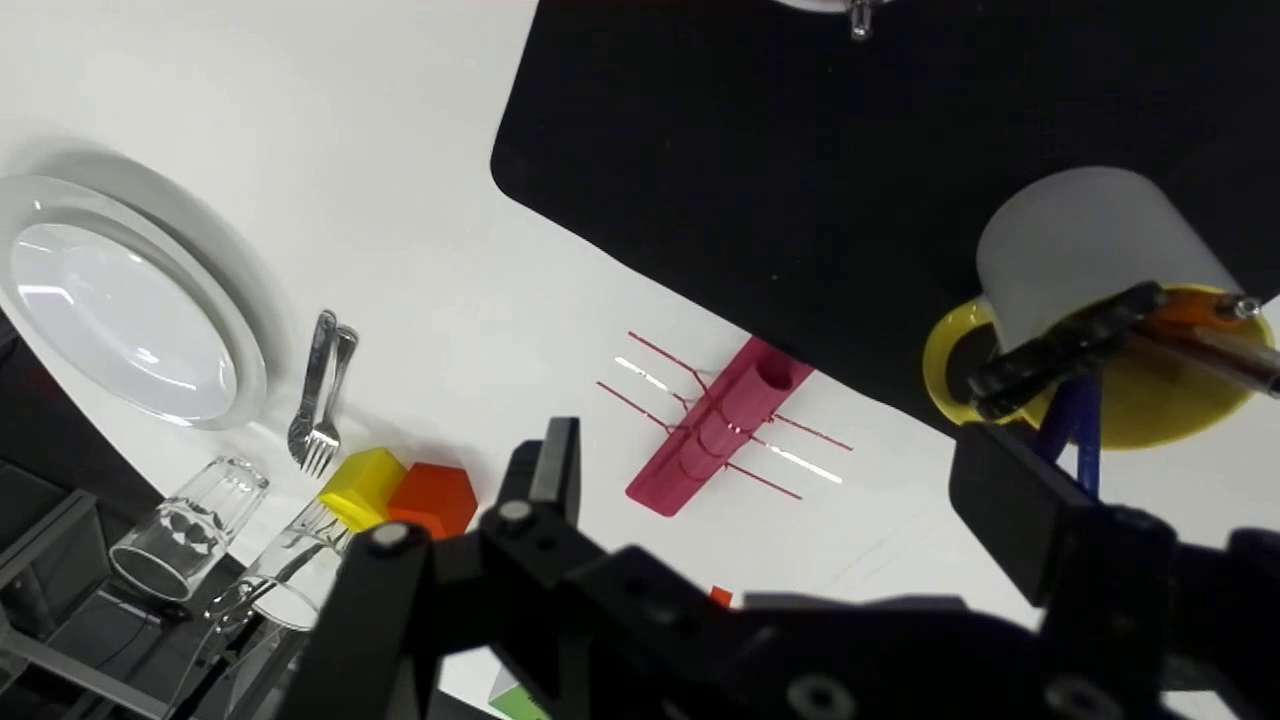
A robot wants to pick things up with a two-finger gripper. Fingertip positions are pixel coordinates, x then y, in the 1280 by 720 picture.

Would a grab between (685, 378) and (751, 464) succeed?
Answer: Yes

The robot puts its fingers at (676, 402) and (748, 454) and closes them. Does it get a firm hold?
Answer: Yes

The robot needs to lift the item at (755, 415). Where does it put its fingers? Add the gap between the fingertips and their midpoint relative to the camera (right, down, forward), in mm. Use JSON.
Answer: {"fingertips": [[669, 423], [736, 460]], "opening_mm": 54, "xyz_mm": [51, 57, 472]}

